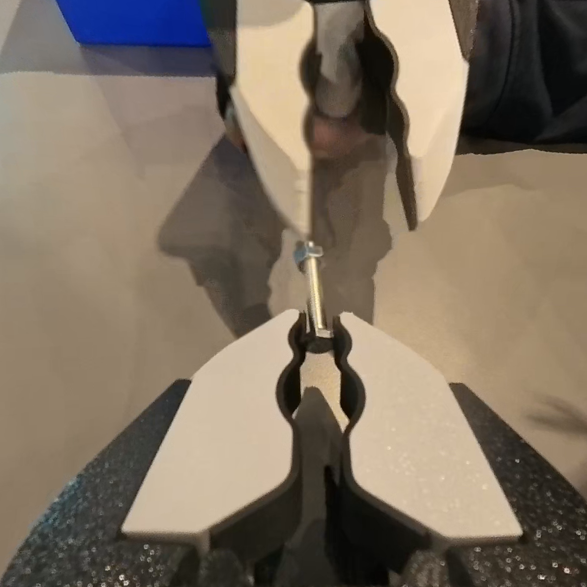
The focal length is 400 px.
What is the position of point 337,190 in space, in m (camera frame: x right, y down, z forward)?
(0.027, -0.055, 0.234)

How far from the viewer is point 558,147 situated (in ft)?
0.86

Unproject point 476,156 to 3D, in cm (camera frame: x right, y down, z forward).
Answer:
(11.6, -8.2, 25.4)

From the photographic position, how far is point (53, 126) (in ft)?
0.85

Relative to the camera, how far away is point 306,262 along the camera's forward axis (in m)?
0.14

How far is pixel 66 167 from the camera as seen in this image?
0.784ft

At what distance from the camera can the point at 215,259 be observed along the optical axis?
7.99 inches

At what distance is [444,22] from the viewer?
14.4 centimetres

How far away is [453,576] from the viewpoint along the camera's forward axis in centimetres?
5.4

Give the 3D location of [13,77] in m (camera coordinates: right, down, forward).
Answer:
(-0.175, -0.132, 0.289)

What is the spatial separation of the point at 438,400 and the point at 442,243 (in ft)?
0.47

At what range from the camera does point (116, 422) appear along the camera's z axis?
6.04 inches

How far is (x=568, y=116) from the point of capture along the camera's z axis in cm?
25.0
